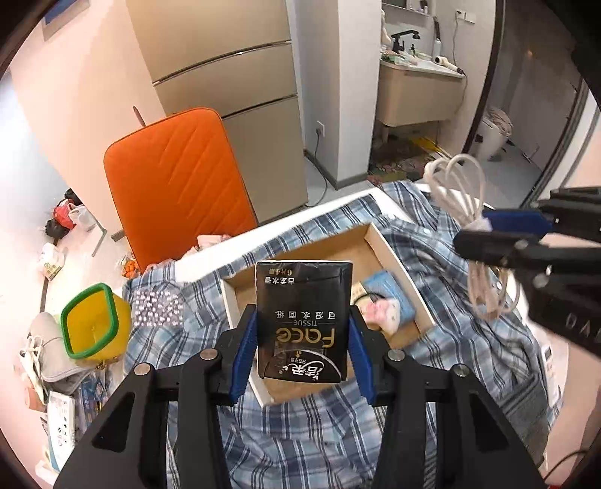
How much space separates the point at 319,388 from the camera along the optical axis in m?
0.24

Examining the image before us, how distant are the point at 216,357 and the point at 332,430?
24.3 cm

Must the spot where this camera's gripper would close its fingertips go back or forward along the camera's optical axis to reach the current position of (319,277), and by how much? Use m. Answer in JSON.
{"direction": "back", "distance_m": 0.032}

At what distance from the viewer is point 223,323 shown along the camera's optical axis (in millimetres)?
309

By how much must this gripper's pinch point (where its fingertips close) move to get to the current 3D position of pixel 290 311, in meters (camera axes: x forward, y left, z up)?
(-0.034, 0.003, 0.009)

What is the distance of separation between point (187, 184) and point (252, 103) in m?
0.50

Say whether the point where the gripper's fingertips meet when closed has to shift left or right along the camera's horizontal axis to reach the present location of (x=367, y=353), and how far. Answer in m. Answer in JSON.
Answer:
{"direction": "right", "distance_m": 0.025}

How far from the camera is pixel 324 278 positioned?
98 mm

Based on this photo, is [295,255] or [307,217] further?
[307,217]

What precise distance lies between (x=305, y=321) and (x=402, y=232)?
0.31m

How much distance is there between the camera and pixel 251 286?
1.095 ft

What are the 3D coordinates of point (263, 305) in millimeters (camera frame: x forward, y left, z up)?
(100, 16, -24)

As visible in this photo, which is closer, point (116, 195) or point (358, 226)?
point (358, 226)

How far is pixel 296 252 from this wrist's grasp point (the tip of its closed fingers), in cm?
19.8

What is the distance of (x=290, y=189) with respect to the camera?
119.0 centimetres

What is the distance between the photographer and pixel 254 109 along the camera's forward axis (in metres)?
0.76

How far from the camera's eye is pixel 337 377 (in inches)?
3.72

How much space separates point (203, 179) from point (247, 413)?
460 millimetres

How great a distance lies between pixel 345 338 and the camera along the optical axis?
0.10 metres

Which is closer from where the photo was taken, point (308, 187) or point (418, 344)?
point (418, 344)

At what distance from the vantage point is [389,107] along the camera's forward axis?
1069 millimetres

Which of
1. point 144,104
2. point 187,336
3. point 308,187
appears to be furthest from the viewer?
point 308,187

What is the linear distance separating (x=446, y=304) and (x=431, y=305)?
25mm

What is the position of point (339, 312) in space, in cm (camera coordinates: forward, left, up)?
(9.7, -1.7, -2.7)

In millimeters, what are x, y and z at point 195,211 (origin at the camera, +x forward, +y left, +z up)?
(524, 257, 98)

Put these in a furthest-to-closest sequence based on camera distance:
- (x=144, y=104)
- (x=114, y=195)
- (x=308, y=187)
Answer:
(x=308, y=187), (x=144, y=104), (x=114, y=195)

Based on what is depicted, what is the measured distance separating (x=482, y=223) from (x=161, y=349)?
0.39 m
